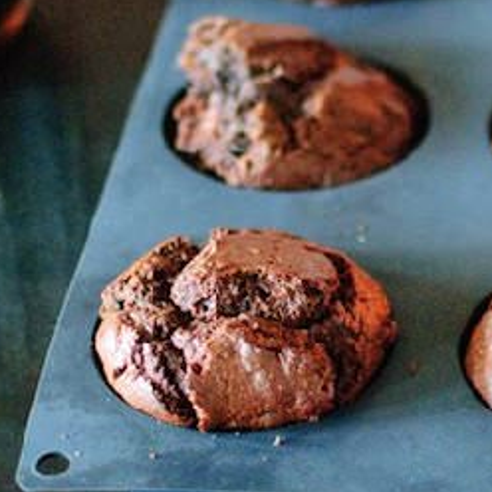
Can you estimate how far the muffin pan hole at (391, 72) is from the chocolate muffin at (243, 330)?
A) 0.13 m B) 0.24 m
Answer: A
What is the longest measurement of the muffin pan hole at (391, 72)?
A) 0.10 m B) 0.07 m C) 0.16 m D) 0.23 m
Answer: B
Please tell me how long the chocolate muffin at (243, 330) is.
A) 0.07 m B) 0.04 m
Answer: A
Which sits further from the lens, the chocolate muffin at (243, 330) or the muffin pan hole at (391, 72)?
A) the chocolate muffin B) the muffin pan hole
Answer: B
